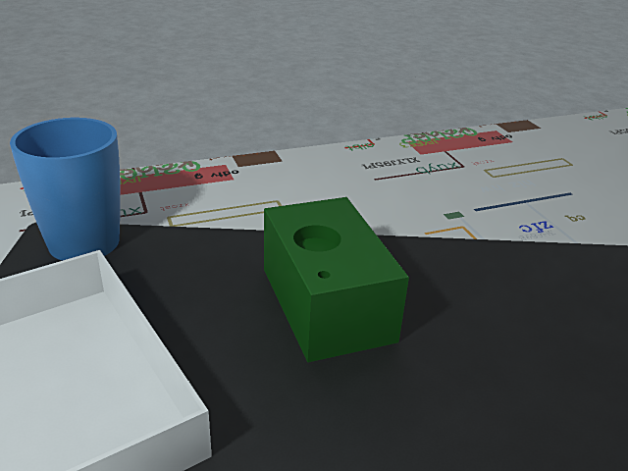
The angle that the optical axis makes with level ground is 33°.
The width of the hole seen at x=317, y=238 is 2.4 centimetres.
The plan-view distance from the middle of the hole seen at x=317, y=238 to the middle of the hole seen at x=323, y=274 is 3.1 centimetres.
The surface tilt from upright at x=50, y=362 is 90°.
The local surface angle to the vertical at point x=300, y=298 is 0°.
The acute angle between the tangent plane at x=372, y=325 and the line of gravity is 0°.
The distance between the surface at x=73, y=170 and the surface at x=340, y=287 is 15.2 centimetres.
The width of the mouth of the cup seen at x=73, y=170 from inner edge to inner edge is 4.9 centimetres.
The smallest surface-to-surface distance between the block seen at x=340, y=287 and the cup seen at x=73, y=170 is 8.5 centimetres.
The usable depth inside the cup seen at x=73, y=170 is 6.0 centimetres.
